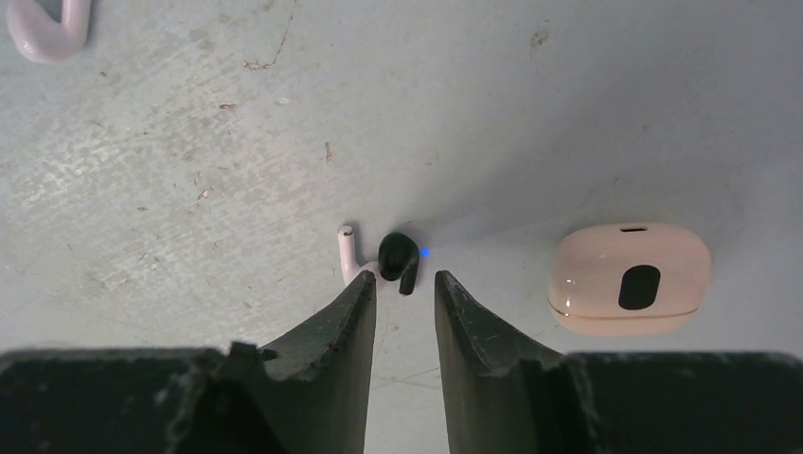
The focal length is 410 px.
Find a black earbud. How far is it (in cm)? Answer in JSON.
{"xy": [400, 255], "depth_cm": 15.5}
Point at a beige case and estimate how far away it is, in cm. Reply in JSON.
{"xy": [606, 279], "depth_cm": 14.0}
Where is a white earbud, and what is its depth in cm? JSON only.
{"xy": [48, 40], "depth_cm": 12.3}
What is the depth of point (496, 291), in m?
0.174
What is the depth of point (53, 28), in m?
0.123
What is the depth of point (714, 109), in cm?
12.8
